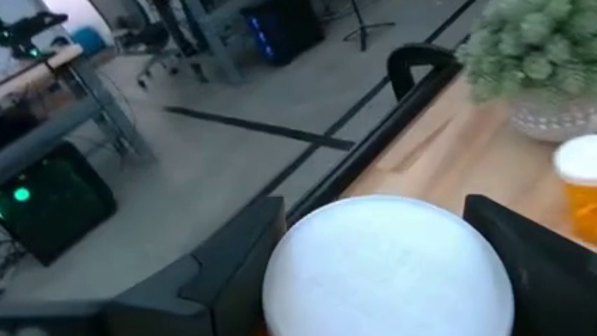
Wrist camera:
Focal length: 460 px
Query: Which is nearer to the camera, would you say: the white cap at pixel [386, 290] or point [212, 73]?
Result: the white cap at pixel [386, 290]
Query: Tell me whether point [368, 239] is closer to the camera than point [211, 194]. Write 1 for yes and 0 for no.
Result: 1
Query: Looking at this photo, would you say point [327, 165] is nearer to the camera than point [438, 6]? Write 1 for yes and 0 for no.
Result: 1
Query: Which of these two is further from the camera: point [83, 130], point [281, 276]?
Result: point [83, 130]
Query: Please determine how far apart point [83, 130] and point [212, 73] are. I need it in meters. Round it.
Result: 1.1 m
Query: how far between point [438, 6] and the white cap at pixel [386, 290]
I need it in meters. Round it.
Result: 3.5 m
